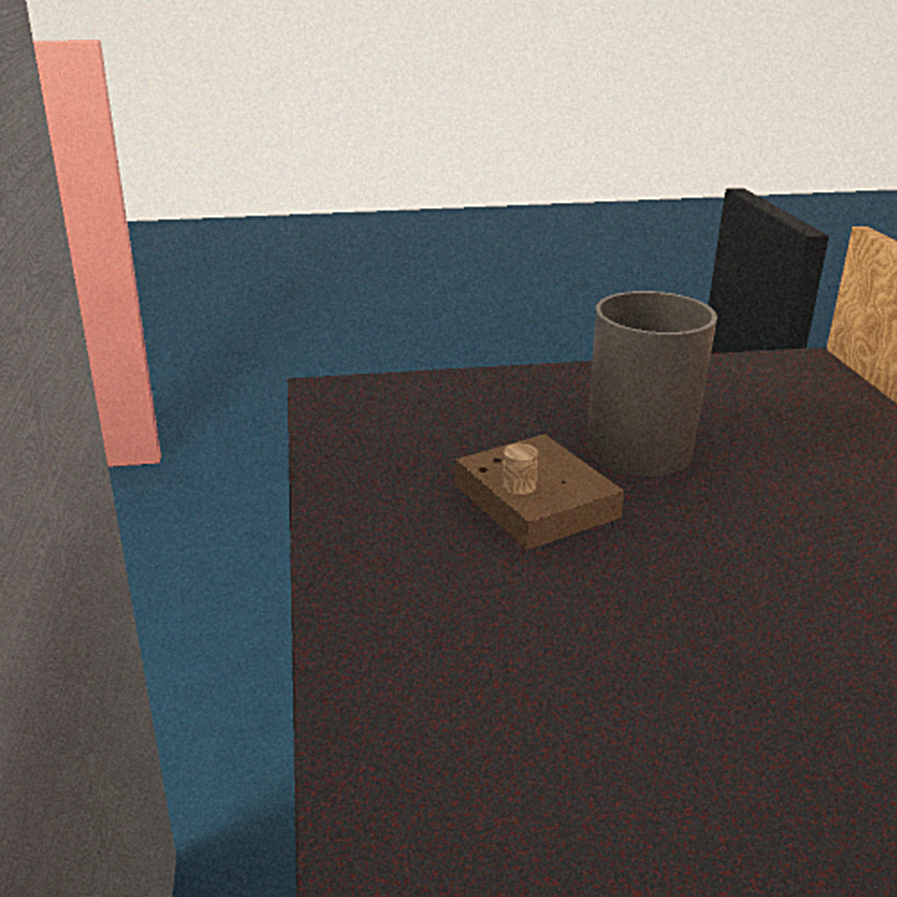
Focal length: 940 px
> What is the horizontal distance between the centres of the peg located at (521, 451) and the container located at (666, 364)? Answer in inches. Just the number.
7.8
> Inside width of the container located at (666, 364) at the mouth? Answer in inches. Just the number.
4.5
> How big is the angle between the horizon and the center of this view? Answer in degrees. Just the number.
30
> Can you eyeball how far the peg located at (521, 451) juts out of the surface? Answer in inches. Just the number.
1.6
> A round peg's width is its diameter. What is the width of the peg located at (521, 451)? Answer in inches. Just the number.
1.3
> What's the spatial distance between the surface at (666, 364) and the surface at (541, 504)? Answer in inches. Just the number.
7.7
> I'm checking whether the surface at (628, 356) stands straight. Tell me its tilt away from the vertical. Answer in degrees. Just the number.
1
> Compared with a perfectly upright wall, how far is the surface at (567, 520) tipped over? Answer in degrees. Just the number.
1
